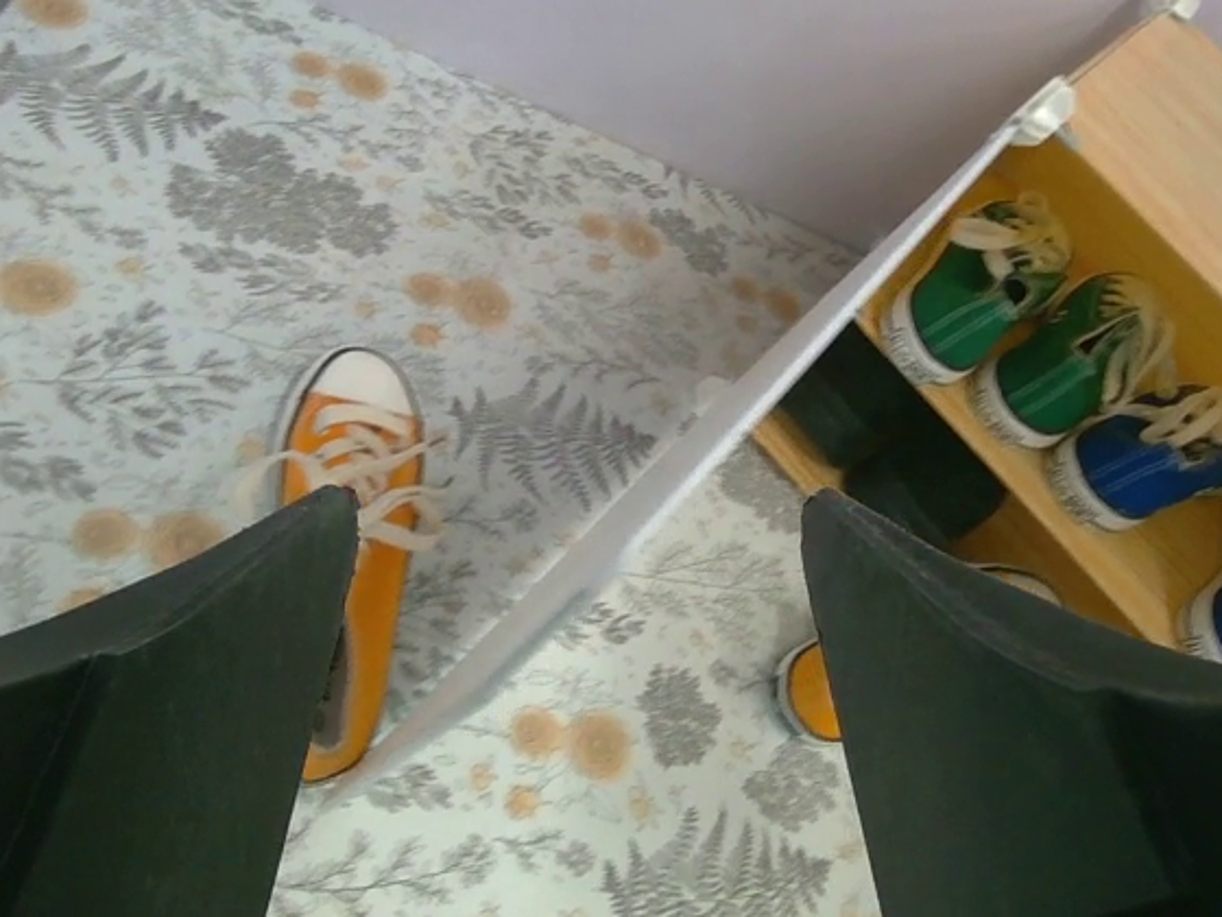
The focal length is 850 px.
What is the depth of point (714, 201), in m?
0.793
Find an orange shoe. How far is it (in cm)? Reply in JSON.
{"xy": [801, 682], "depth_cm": 53.7}
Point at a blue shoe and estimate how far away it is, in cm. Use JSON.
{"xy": [1166, 448], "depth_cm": 52.6}
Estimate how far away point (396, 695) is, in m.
0.467
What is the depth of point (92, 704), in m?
0.072
